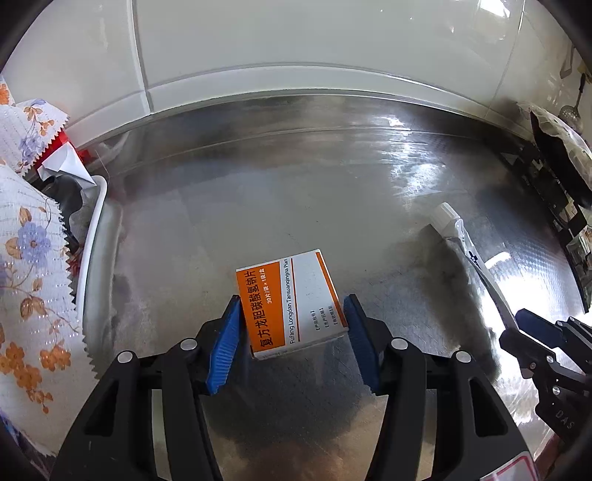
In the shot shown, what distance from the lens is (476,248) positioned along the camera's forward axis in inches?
6.49

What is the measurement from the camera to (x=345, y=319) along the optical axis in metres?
0.105

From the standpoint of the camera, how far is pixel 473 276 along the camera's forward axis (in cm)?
14.8

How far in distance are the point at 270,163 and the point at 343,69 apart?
0.457ft

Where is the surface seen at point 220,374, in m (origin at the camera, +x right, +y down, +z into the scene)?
(-0.028, 0.050, 0.072)

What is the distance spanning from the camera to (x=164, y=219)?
0.158m

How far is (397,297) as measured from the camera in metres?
0.136

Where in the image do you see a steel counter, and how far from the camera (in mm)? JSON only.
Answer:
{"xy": [296, 192], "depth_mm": 181}

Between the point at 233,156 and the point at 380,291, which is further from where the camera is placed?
the point at 233,156

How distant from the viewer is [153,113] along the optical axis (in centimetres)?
16.6

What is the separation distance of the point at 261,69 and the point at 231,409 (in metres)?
0.267

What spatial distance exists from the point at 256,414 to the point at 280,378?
0.081 ft

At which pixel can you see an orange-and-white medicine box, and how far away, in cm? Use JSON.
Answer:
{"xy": [292, 302], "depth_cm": 10.8}

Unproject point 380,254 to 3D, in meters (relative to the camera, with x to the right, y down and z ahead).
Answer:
(0.062, 0.008, 0.154)

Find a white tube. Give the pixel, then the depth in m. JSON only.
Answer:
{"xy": [464, 241], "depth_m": 0.149}

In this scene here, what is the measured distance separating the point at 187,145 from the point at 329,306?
21.1 centimetres

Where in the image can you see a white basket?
[94,222]

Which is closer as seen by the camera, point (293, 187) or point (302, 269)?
point (302, 269)

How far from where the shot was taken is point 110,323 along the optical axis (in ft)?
0.357

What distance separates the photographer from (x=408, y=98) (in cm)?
23.6

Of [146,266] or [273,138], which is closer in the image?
[146,266]
